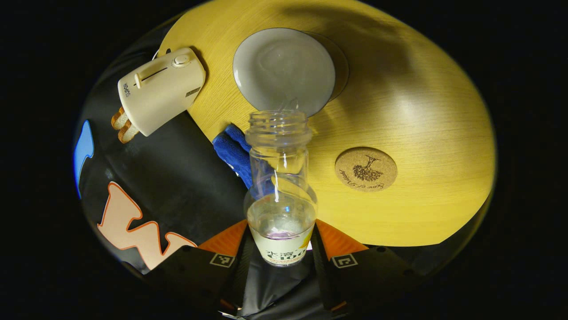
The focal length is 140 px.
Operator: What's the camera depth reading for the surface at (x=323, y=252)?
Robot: roughly 7.9 centimetres
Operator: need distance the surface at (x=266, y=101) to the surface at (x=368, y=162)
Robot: roughly 14.5 centimetres
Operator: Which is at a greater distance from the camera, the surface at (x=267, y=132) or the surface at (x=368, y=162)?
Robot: the surface at (x=368, y=162)
